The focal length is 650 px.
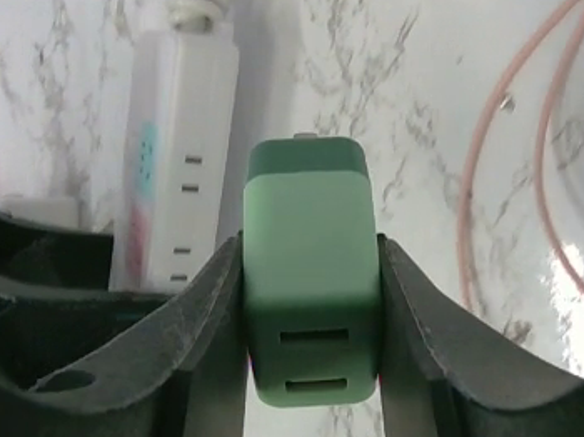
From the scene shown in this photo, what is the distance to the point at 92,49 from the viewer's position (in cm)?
43.6

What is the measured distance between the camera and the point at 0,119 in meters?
0.541

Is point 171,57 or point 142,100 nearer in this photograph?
point 171,57

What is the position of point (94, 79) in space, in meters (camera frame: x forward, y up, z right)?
(0.437, 0.094, -0.132)

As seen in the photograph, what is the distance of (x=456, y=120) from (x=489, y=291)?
0.215 feet

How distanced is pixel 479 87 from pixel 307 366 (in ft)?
0.486

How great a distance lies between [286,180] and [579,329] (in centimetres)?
13.5

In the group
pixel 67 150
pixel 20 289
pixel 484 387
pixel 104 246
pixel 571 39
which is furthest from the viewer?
pixel 67 150

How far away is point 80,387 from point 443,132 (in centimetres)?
20.3

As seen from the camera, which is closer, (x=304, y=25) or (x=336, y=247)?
(x=336, y=247)

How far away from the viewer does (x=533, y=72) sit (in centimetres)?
22.5

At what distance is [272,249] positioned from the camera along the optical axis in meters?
0.129

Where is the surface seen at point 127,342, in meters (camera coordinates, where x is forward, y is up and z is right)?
(0.092, -0.017, -0.022)

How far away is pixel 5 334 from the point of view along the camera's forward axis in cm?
26.6

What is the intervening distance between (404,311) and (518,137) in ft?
0.484

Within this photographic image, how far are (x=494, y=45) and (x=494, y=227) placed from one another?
68 millimetres

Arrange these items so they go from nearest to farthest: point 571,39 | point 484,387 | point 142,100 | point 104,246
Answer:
point 484,387, point 571,39, point 142,100, point 104,246

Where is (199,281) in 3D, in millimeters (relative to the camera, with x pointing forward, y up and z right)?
(119, -11, -16)

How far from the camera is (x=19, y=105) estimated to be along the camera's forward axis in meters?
0.518

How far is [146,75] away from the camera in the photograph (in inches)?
13.14

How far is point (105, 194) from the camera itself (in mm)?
429

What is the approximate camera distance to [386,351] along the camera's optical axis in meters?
0.131

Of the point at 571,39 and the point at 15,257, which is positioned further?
the point at 15,257
